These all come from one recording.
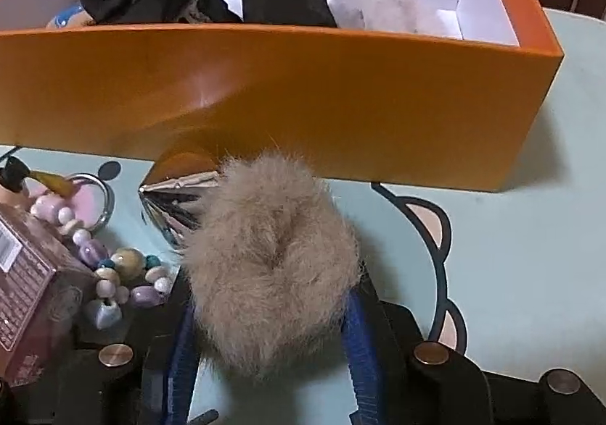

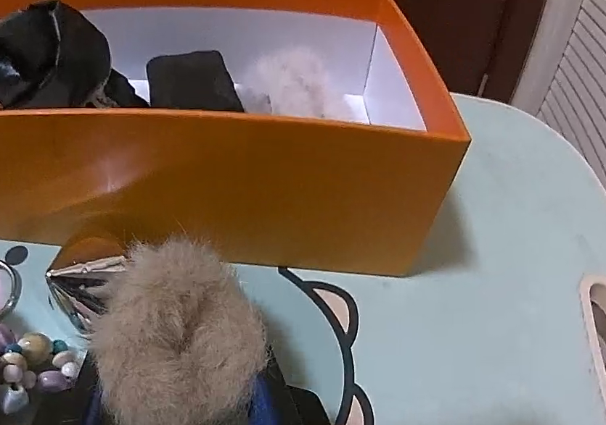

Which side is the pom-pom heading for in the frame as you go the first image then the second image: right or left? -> Left.
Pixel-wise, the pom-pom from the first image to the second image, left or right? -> Left.
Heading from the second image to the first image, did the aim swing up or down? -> Down.
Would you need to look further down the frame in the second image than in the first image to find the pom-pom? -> Yes.
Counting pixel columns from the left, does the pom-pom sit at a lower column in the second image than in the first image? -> Yes.
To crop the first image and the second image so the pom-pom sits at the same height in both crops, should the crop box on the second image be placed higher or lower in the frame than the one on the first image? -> Lower.
